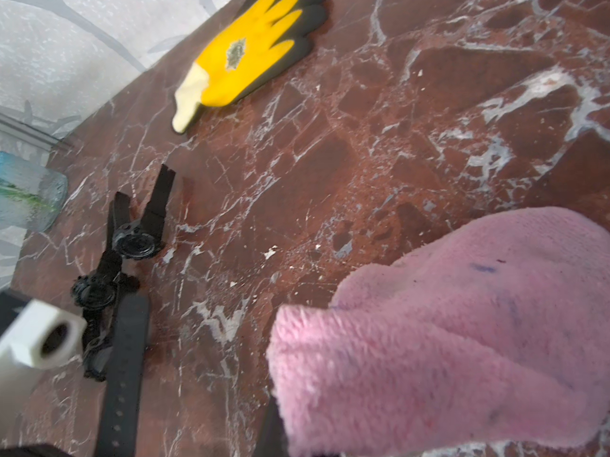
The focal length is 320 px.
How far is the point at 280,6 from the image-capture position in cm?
35.3

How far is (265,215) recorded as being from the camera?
0.316 meters

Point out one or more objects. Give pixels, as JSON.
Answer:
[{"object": "pink cloth", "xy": [453, 340]}]

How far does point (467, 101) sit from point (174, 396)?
357 millimetres

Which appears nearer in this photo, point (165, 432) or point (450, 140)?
point (450, 140)

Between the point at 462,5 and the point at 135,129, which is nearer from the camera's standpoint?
the point at 462,5

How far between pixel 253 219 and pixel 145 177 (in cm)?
24.4

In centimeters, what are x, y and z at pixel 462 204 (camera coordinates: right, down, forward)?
(10.7, -1.6, 22.1)

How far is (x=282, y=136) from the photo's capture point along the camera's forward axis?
0.334m

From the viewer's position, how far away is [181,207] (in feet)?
1.306

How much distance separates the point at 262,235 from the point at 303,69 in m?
0.177

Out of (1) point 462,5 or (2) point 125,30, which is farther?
(2) point 125,30

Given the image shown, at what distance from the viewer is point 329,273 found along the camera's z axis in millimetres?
262

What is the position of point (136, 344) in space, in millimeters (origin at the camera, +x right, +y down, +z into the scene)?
(-107, 68, 200)

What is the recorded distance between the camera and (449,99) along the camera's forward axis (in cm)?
24.6

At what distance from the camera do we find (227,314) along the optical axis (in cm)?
30.8

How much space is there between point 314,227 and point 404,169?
0.086 m

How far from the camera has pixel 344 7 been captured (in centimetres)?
33.5
